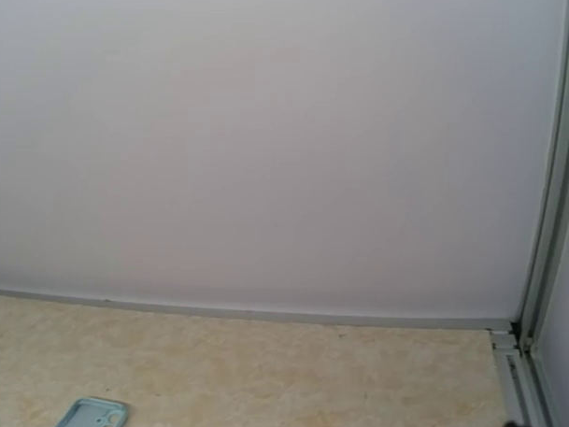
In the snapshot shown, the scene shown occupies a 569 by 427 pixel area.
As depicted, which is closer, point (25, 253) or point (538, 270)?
point (538, 270)

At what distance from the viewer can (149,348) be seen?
2.077ft

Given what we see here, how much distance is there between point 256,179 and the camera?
0.608 meters

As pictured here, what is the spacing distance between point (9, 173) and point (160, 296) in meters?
0.305

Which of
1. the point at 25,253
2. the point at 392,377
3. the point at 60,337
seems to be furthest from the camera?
the point at 25,253

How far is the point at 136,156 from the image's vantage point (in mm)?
621

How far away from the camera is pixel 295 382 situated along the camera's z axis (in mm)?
566

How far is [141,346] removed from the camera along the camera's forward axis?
63.8cm

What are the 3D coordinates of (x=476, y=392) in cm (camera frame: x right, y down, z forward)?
(22.9, 21.3, 52.3)

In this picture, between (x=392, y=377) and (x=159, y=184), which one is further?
(x=159, y=184)

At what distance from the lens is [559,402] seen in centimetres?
50.7

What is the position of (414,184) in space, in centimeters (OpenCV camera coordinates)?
(16.0, -3.6, 57.5)

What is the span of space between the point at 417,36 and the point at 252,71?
19.0 cm

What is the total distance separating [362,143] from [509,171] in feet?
0.605

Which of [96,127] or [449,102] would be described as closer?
[449,102]

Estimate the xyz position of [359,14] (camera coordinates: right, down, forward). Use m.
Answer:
(0.081, -0.215, 0.490)

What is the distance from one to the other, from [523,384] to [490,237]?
0.628 feet

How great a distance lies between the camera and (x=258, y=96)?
0.555 meters

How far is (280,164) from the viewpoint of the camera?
593 millimetres

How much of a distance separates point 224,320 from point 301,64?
0.373 meters

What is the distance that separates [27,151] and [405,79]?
21.01 inches

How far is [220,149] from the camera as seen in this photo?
0.595 meters

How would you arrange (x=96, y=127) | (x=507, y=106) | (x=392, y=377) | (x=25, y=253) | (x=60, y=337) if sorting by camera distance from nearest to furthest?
1. (x=507, y=106)
2. (x=392, y=377)
3. (x=96, y=127)
4. (x=60, y=337)
5. (x=25, y=253)
